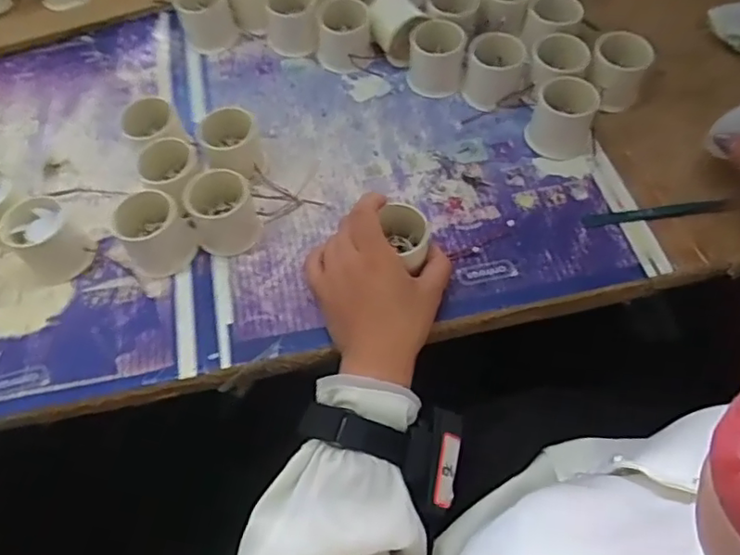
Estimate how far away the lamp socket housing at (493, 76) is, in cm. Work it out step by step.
Edges: (489, 32), (489, 111)
Actual size ≈ 7.7 cm
Size in pixels = 111 - 32 = 79 px
Focal length ≈ 600 px
Distance from the camera = focal length · actual size / size in pixels = 600 · 7.7 / 79 = 58.5 cm
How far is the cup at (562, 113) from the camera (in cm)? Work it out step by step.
Edges: (563, 75), (562, 160)
Actual size ≈ 7.8 cm
Size in pixels = √((563 - 562)² + (160 - 75)²) = 85 px
Distance from the camera = focal length · actual size / size in pixels = 600 · 7.8 / 85 = 55.1 cm
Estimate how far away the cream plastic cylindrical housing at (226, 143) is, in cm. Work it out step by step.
Edges: (241, 108), (242, 175)
Actual size ≈ 6.1 cm
Size in pixels = √((242 - 241)² + (175 - 108)²) = 67 px
Distance from the camera = focal length · actual size / size in pixels = 600 · 6.1 / 67 = 54.6 cm
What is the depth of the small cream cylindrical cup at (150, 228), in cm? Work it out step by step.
Edges: (127, 195), (181, 270)
Actual size ≈ 7.7 cm
Size in pixels = √((181 - 127)² + (270 - 195)²) = 92 px
Distance from the camera = focal length · actual size / size in pixels = 600 · 7.7 / 92 = 50.2 cm
